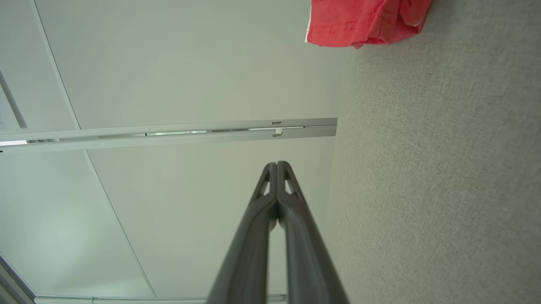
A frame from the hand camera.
Prompt: camera to the spot at pixel (414, 147) distance pls
(in cm) Round it. Leave out the unit.
Response: 16

Prompt: Is the spot at pixel (357, 218) nearer to the point the photo was taken from than the spot at pixel (453, 121)? Answer yes or no.
Response: No.

Prompt: Need the camera-distance difference: the spot at pixel (372, 289) minus the spot at pixel (460, 118). (in cm) Round it. Leave out the unit.
Response: 14

Prompt: Give the depth of the spot at pixel (422, 27) relative to the camera. (in cm) Round it. Leave out the unit.
Response: 14

Prompt: Need depth of the spot at pixel (358, 100) from the camera. (in cm) Round it. Leave out the unit.
Response: 25

